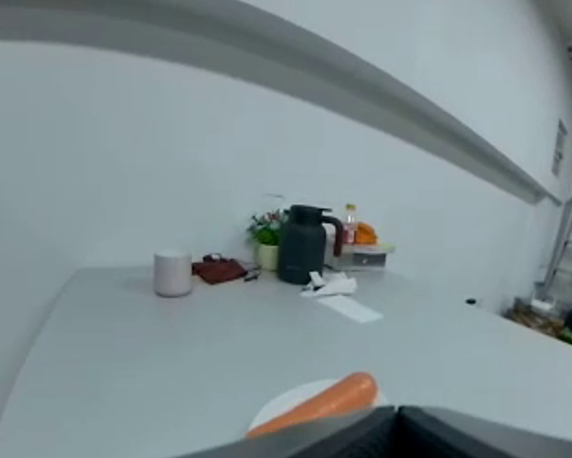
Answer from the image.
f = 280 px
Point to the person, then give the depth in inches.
Not visible.
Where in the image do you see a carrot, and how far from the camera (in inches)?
column 319, row 404, 10.1 inches
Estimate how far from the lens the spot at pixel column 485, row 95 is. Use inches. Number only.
45.7
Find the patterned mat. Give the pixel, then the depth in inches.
Not in view.
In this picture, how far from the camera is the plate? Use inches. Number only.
11.6
